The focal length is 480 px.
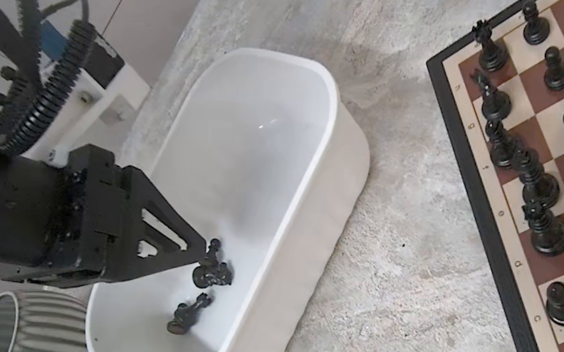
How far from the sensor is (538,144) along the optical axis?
0.262 meters

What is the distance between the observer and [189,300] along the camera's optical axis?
1.408ft

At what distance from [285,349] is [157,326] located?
0.433ft

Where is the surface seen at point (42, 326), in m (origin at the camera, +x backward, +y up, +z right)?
(-0.448, -0.124, -0.198)

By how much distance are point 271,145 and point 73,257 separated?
0.198m

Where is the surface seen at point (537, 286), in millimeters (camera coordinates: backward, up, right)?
(-228, -53, 134)

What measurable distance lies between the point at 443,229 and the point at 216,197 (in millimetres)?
216

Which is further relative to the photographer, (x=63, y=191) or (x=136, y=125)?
(x=136, y=125)

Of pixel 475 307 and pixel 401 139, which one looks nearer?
pixel 475 307

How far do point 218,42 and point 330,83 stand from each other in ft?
0.905

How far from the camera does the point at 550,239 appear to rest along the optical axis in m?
0.225

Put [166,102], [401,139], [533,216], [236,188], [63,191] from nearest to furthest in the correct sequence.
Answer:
[533,216] < [63,191] < [401,139] < [236,188] < [166,102]

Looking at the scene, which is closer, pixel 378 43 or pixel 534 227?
pixel 534 227

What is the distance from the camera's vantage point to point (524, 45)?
11.70 inches

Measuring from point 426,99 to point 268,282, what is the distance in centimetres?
16.8

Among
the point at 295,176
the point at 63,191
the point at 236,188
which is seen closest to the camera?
the point at 63,191

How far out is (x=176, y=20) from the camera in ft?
2.276

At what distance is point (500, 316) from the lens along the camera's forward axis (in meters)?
0.249

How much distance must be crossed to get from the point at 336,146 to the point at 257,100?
5.20 inches

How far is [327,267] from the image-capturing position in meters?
0.349

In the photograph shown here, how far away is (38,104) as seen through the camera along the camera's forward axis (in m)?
0.274

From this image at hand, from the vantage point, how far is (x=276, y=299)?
31.2cm

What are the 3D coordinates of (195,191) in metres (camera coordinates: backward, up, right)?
(-0.436, -0.016, -0.069)
